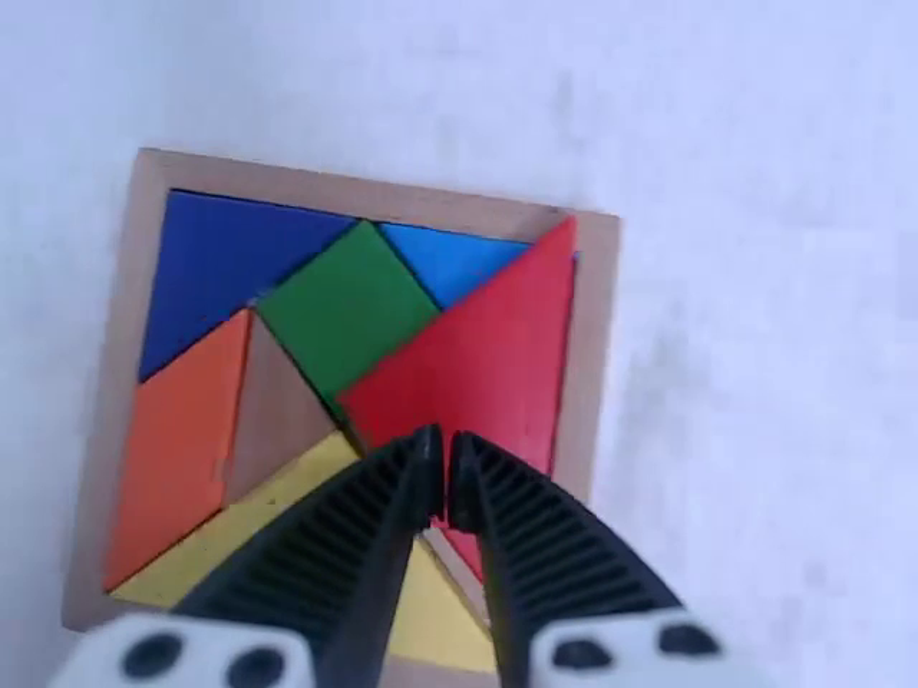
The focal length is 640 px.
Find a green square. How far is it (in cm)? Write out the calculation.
Location: (352, 304)
Edge pixels: (297, 361), (411, 272)
Apparent size = sqrt((411 - 297)^2 + (361 - 272)^2) = 145 px
Real size: about 3.4 cm
Depth = focal length * real size / apparent size = 640 * 3.4 / 145 = 15.0 cm
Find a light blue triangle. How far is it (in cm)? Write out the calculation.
Location: (451, 264)
Edge pixels: (444, 307), (455, 233)
Apparent size = sqrt((455 - 444)^2 + (307 - 233)^2) = 75 px
Real size: about 1.8 cm
Depth = focal length * real size / apparent size = 640 * 1.8 / 75 = 15.4 cm
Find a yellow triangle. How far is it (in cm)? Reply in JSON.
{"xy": [435, 629], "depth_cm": 15.1}
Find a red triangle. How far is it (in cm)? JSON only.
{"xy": [482, 371], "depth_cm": 15.0}
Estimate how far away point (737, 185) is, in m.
0.159
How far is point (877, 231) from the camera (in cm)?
15.8
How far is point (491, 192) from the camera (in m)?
0.162
